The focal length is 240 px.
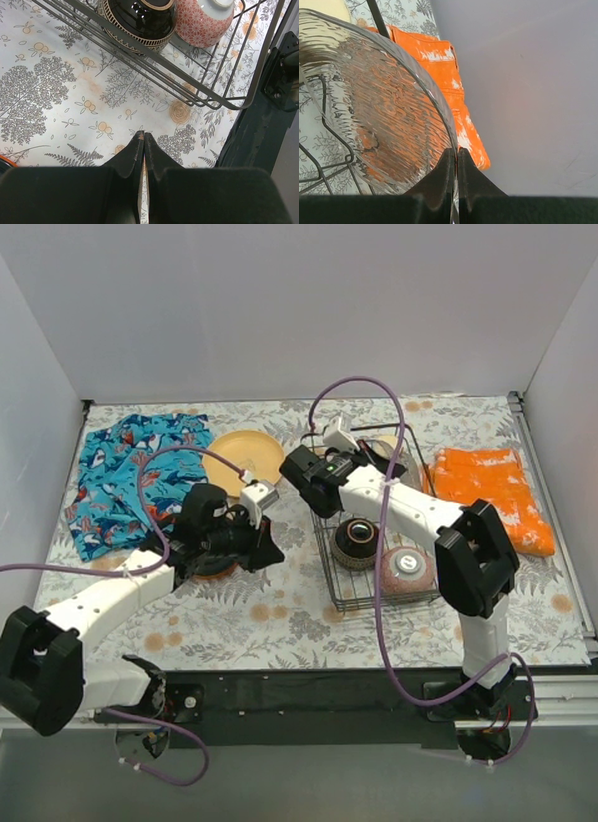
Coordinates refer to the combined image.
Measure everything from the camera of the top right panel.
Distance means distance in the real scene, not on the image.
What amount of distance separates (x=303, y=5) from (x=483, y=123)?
44.8 cm

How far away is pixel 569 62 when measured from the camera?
468 mm

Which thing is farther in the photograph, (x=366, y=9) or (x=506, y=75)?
(x=506, y=75)

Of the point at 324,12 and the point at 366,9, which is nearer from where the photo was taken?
the point at 324,12

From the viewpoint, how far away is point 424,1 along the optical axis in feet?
1.776

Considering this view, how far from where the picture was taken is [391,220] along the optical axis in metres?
0.032

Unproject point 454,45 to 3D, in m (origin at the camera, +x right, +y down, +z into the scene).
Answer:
(0.015, -0.161, 0.595)

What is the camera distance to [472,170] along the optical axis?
0.344 feet

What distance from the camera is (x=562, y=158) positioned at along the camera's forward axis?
495mm

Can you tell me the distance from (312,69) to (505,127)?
44.4 cm

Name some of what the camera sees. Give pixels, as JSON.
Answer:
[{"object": "clear ribbed plate", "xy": [372, 108]}]

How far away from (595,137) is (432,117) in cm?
42.7

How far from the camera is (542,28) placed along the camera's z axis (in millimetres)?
487

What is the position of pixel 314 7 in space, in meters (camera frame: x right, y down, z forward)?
(-0.105, -0.082, 0.198)

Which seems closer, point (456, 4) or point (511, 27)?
point (511, 27)

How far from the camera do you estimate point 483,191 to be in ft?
0.265

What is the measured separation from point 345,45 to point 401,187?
115mm

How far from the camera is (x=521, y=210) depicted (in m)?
0.032
